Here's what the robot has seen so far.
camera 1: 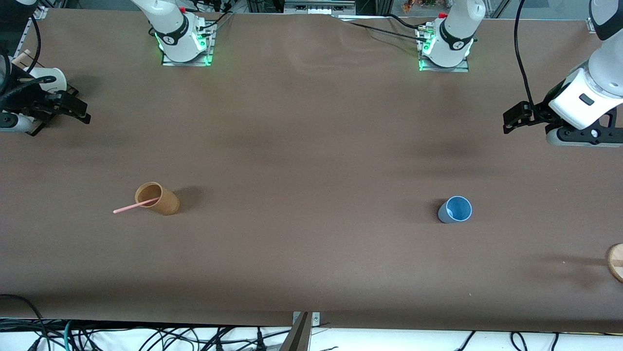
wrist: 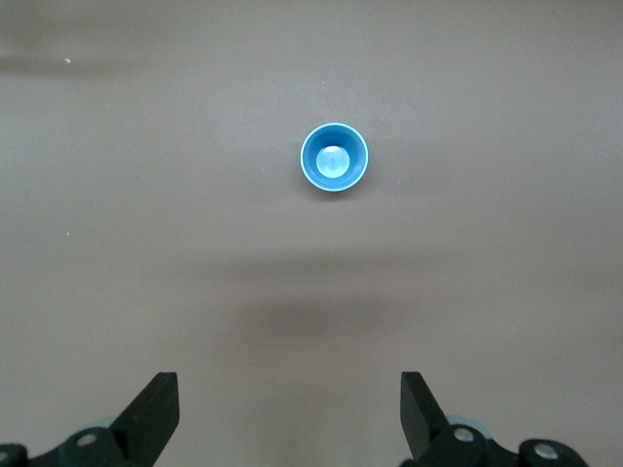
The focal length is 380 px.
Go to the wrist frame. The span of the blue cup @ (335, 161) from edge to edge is 89 mm.
